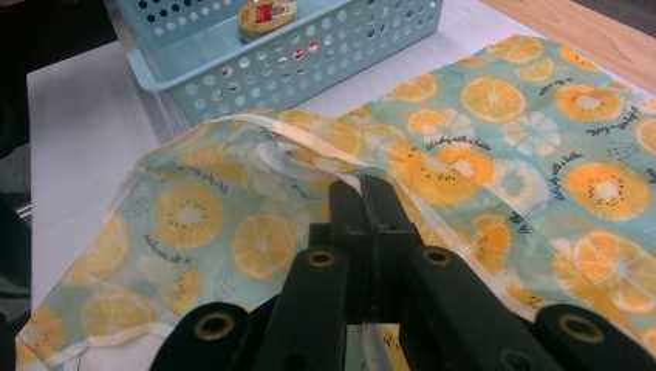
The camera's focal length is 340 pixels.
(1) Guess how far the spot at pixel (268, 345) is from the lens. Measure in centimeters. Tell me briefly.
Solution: 5 centimetres from the camera.
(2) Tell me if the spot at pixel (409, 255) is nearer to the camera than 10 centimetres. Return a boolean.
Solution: True
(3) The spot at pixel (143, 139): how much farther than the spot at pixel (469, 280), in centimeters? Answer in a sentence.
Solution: It's 26 centimetres farther away.
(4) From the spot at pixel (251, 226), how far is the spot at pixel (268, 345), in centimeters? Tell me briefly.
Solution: Just about 18 centimetres.
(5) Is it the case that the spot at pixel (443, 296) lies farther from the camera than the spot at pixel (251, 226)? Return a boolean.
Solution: False
